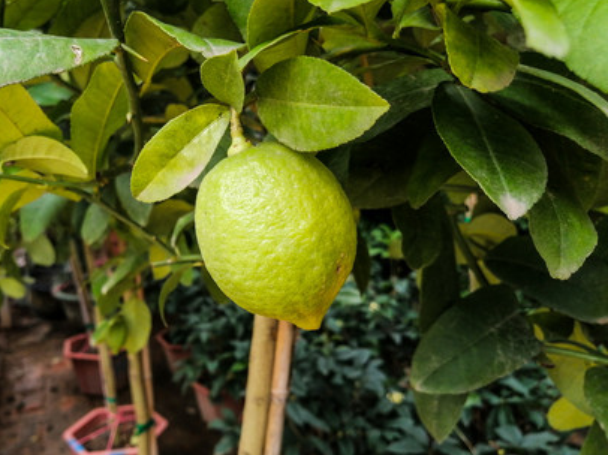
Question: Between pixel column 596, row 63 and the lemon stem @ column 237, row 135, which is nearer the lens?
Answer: pixel column 596, row 63

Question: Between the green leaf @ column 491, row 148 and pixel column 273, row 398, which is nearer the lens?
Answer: green leaf @ column 491, row 148

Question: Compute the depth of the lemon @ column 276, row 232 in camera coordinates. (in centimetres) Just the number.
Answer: 35.2

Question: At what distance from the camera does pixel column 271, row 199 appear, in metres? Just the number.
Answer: 0.353

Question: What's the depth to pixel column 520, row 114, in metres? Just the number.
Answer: 0.385

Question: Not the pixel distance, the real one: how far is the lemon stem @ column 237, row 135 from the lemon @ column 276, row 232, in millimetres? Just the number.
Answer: 59

